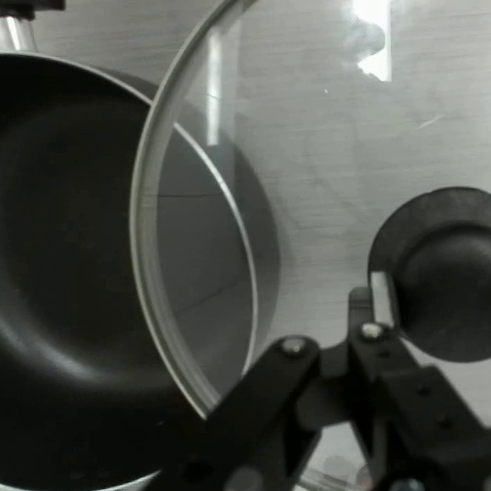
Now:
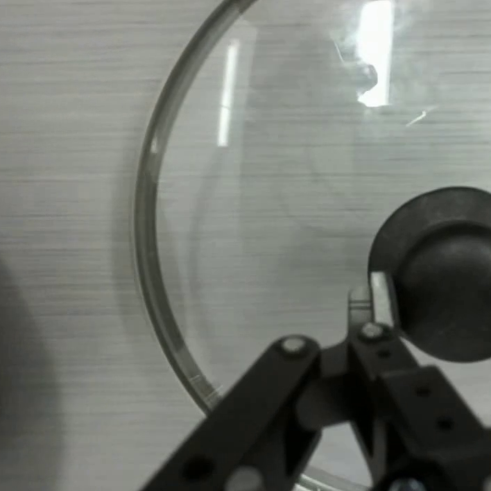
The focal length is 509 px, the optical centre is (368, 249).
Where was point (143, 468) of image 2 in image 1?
hidden
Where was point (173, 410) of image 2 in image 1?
hidden
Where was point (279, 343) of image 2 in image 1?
on the gripper
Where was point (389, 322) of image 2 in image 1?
on the gripper
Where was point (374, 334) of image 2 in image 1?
on the gripper
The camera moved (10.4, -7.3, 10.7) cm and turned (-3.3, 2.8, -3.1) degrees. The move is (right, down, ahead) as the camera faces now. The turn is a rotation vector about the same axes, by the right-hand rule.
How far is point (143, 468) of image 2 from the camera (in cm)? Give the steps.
In image 1: hidden, so can't triangulate
Depth ≈ 29.2 cm
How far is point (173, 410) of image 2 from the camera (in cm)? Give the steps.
In image 1: hidden, so can't triangulate
Depth ≈ 28.1 cm
